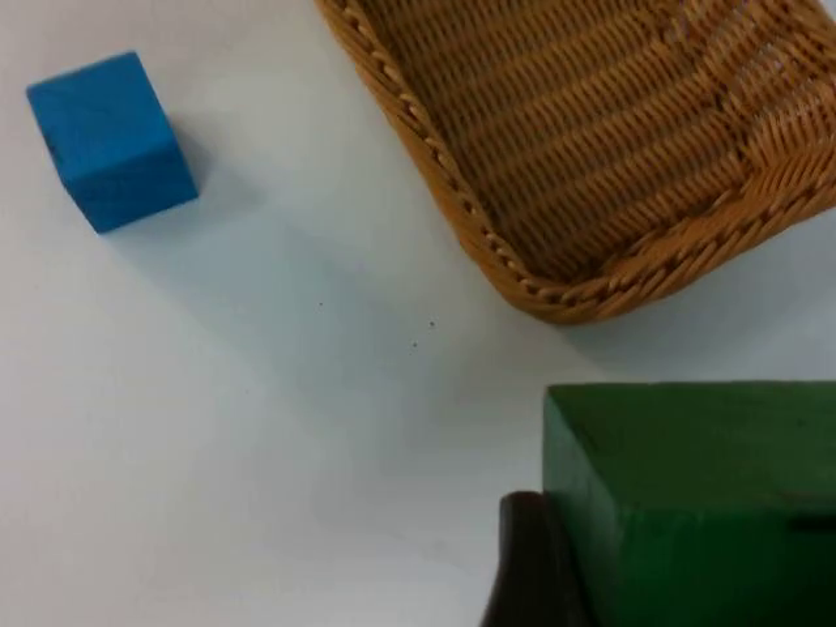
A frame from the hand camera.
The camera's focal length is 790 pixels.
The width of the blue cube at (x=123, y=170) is 4.7 cm.
